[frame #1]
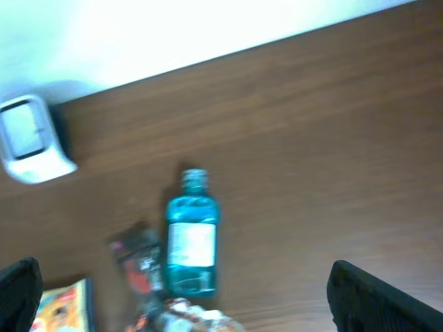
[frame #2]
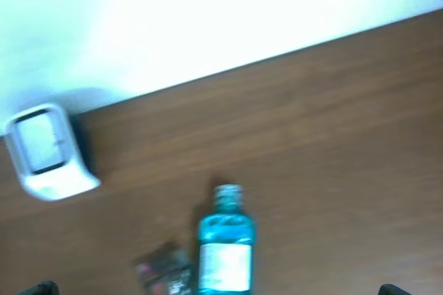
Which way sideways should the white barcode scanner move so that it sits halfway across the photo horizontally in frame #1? right
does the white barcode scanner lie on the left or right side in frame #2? left
